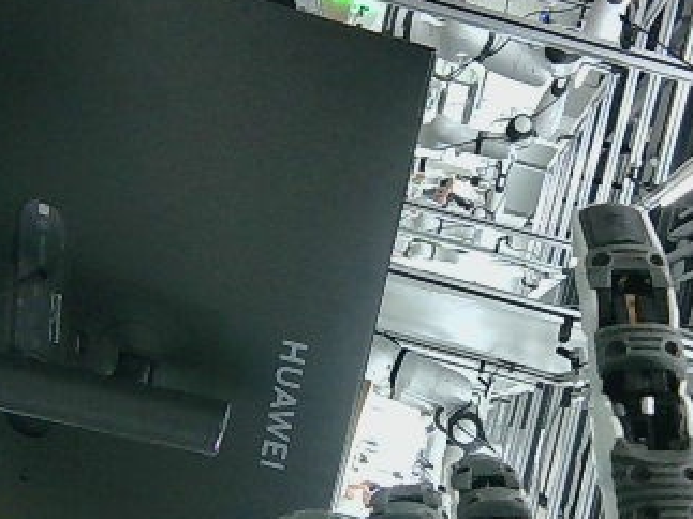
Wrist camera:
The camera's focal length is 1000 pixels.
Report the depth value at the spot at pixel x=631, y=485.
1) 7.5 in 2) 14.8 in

1

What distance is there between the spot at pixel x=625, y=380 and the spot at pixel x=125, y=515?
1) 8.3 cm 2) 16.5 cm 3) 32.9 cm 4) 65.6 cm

4

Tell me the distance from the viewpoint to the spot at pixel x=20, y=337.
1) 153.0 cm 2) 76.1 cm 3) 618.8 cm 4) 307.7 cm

2

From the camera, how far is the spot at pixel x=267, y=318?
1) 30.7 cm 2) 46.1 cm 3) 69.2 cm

3

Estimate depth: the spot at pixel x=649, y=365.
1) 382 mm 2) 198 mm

2

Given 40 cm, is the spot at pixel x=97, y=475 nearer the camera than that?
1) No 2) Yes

1

